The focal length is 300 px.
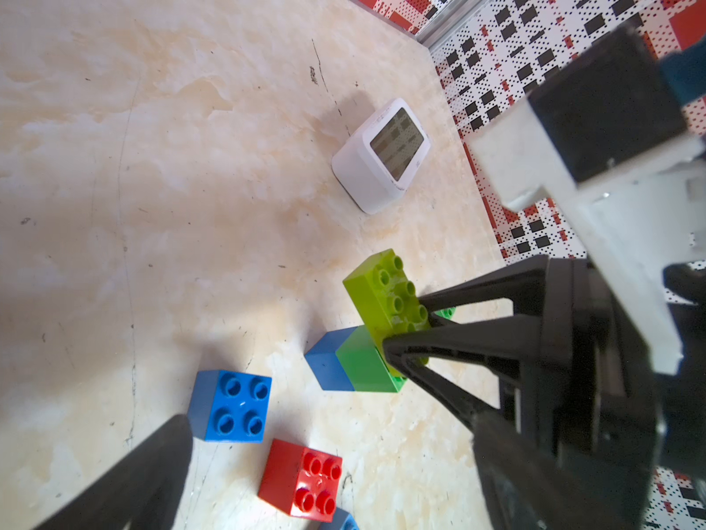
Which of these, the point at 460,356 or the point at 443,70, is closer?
the point at 460,356

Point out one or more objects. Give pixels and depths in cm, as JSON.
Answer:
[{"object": "lime brick", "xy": [383, 294], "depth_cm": 16.5}, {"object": "red square brick", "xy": [300, 477], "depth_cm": 16.9}, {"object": "blue square brick", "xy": [231, 406], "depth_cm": 15.1}, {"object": "green brick", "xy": [364, 369], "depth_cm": 19.8}]

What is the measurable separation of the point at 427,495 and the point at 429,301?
0.712 ft

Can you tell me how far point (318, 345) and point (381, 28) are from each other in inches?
19.71

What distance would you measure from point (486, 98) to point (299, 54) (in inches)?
17.44

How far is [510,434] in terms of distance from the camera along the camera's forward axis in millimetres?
86

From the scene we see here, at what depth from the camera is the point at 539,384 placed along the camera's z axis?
0.346 feet

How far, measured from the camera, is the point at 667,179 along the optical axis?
0.095 metres

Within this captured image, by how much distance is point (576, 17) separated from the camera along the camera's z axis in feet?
1.669

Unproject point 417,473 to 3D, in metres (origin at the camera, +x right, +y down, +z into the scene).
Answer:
(0.060, 0.185, 0.289)

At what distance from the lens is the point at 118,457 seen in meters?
0.143

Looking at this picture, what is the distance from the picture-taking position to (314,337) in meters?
0.246

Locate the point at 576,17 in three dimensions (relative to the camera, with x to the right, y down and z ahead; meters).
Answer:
(0.362, -0.377, 0.508)

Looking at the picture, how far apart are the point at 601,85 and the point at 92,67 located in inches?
10.26

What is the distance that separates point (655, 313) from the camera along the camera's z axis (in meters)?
0.095

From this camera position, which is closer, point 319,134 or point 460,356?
point 460,356

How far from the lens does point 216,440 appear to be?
143 mm

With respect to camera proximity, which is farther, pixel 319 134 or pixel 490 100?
pixel 490 100
